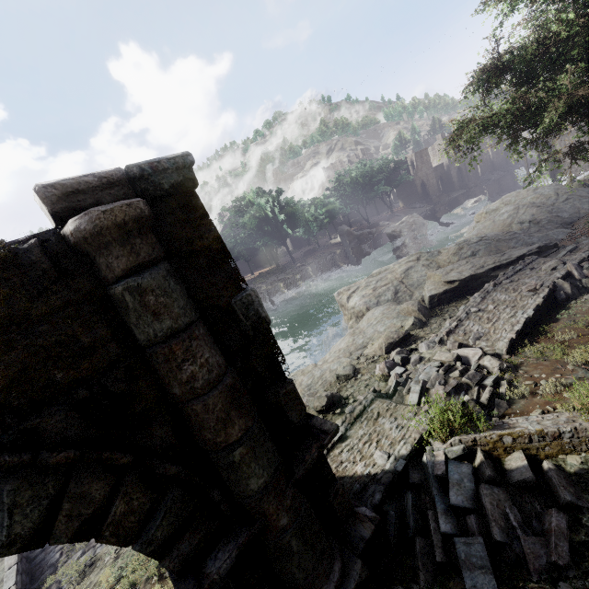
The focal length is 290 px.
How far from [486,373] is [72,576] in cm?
1236

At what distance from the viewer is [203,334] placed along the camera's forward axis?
2.91 metres

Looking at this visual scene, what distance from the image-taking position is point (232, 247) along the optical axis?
4378 centimetres

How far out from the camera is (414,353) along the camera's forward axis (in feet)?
32.3

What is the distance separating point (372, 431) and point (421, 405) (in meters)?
1.28

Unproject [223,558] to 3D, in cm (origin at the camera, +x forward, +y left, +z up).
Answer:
(292, 71, -261)

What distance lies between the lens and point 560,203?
19.2 metres

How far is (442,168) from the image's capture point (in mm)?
66500

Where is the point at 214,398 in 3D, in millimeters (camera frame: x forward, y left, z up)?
(2855, 772, -1004)

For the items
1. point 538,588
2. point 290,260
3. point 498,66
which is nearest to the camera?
point 538,588

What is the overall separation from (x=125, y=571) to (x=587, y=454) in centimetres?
924

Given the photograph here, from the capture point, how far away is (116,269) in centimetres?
248

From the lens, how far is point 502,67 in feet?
39.1

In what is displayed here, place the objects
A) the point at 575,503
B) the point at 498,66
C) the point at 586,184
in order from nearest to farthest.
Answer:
the point at 575,503, the point at 498,66, the point at 586,184

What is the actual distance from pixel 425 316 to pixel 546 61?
1111 centimetres

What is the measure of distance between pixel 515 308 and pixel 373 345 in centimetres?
481

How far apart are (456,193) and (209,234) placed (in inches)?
2934

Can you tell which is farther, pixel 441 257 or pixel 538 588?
pixel 441 257

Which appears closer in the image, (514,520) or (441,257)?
(514,520)

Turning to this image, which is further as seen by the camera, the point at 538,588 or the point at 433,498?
the point at 433,498

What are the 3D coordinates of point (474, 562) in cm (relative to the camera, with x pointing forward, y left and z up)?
(373, -228, -340)

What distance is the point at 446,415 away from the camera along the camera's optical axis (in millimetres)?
5883

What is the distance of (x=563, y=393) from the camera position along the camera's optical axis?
576cm
